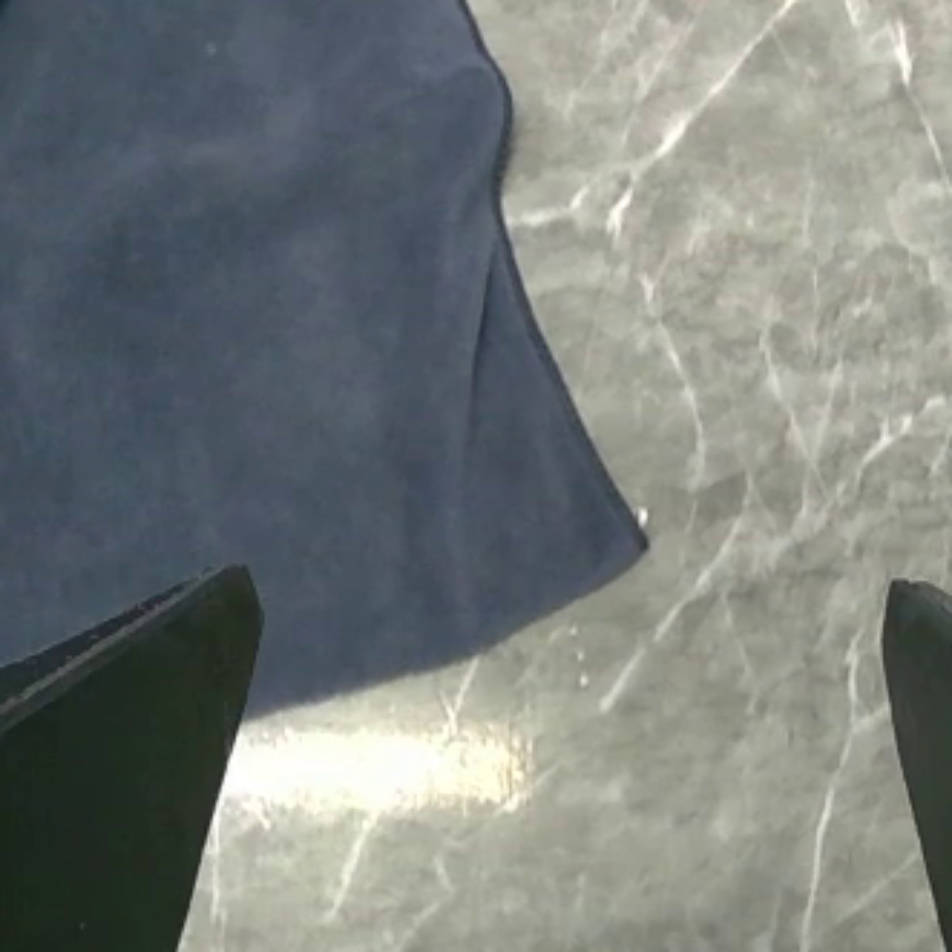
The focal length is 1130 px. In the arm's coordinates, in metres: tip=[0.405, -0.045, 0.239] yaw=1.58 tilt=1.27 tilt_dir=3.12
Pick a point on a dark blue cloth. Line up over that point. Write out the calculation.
Dark blue cloth: pixel (99, 286)
Where the gripper would land: (520, 788)
Offset right in the image ≈ -0.151 m
Offset up in the image ≈ 0.159 m
Image right, in the arm's axes = (cos(yaw), sin(yaw)) = (cos(1.58), sin(1.58)) = (-0.009, 1.000)
Image up, in the arm's axes = (-sin(yaw), cos(yaw)) = (-1.000, -0.009)
Move = offset right × image right + offset up × image up = -0.151 × (-0.009, 1.000) + 0.159 × (-1.000, -0.009) = (-0.158, -0.152) m
Goal = tip + move = (0.405, -0.045) + (-0.158, -0.152) = (0.247, -0.197) m
Distance to move = √((-0.158)² + (-0.152)²) = 0.219 m
Lined up before moving (within 0.02 m)? 0.219 ≥ 0.02, so no
